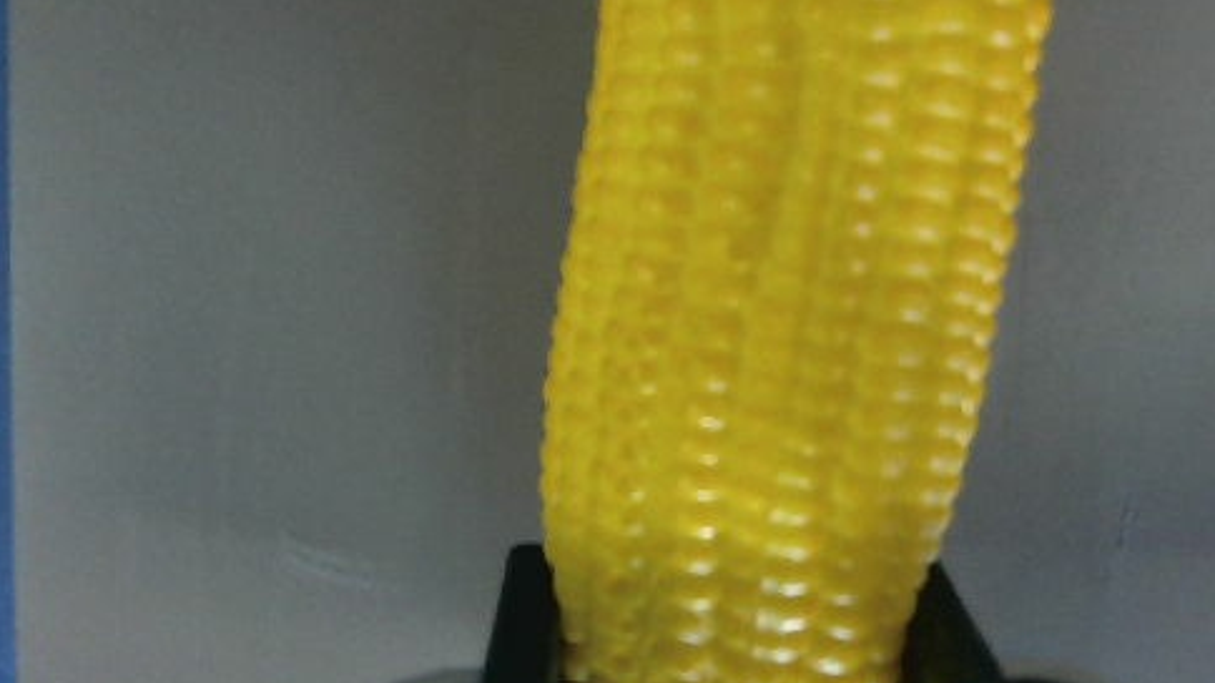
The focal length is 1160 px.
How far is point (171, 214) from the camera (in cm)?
17.6
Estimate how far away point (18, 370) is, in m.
0.178
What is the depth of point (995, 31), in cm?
12.0
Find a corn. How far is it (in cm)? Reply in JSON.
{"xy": [827, 3], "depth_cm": 11.7}
